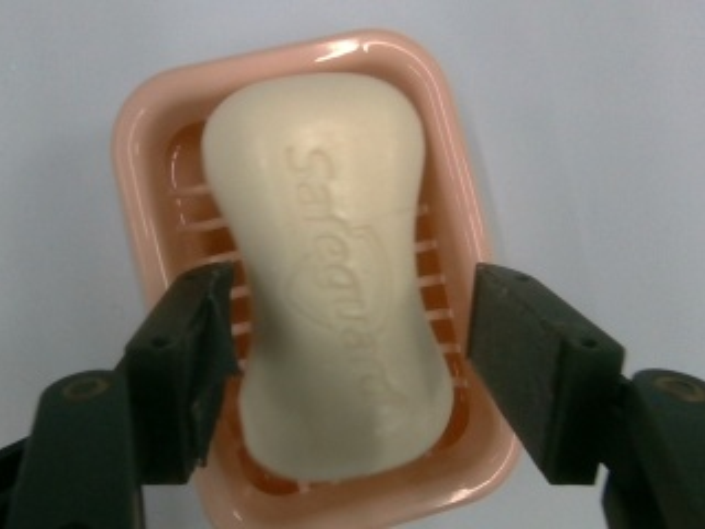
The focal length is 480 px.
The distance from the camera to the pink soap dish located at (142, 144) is 0.11 metres.
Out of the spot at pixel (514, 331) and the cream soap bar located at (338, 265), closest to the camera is the spot at pixel (514, 331).
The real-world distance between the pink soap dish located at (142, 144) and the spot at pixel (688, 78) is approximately 0.19 metres.
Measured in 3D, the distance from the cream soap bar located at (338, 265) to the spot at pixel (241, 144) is 0.03 metres.
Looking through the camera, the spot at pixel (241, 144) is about 0.10 metres away.
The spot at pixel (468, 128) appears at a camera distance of 0.17 metres.
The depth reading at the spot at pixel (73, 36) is 0.15 metres.
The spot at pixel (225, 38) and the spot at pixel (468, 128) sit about 0.09 metres from each other.
